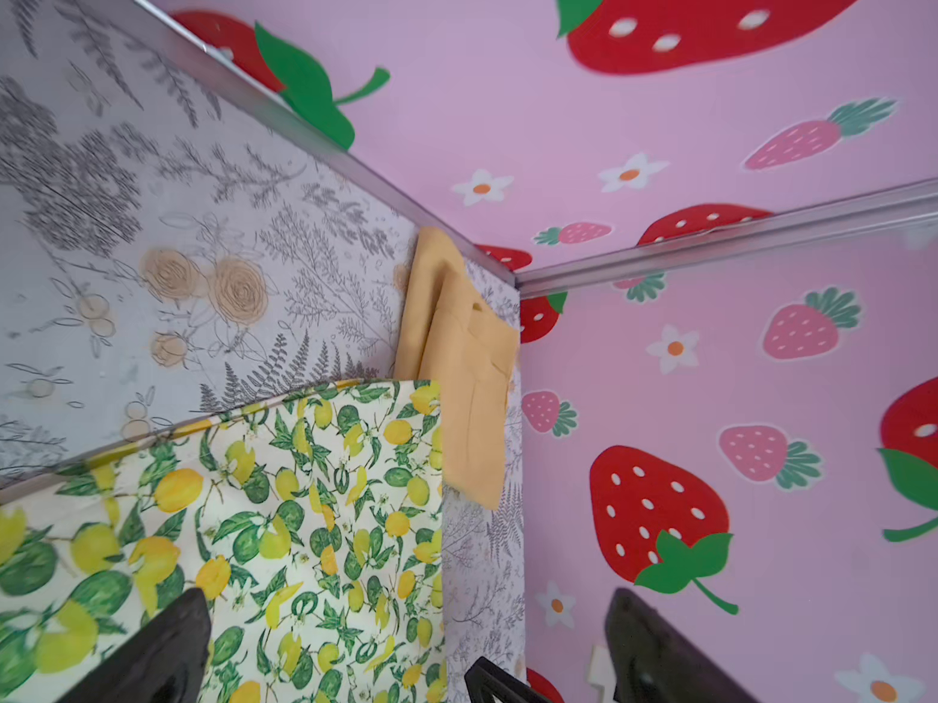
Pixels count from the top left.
To be level with the lemon-print skirt, the gripper must still advance 138 millimeters.
The arm's lateral step to align the jaws with the lemon-print skirt is 89 millimeters to the left.
